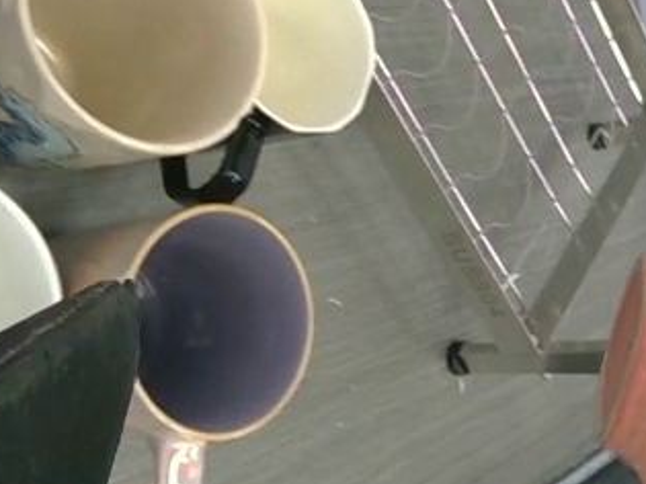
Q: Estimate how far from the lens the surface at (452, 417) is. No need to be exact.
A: The range from the camera to the surface at (452, 417) is 59 centimetres.
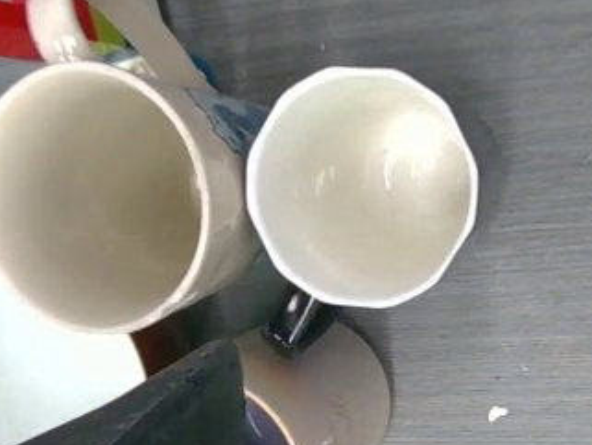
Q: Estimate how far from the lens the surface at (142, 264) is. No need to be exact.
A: The range from the camera to the surface at (142, 264) is 34 centimetres.
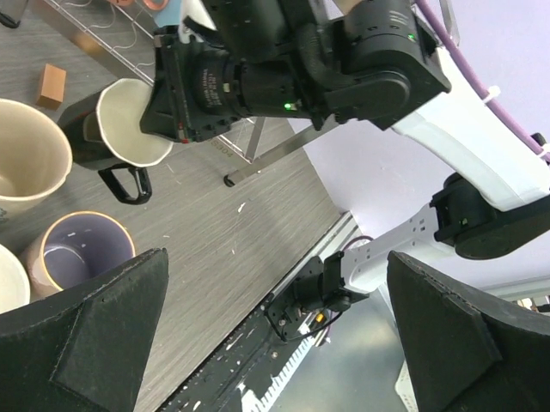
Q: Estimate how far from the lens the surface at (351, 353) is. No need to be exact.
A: The range from the camera to the surface at (351, 353) is 76 centimetres.
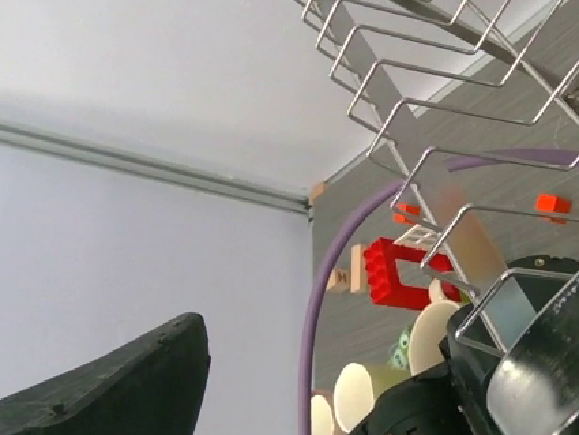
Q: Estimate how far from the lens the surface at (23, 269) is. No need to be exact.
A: The range from the camera to the surface at (23, 269) is 94 centimetres.
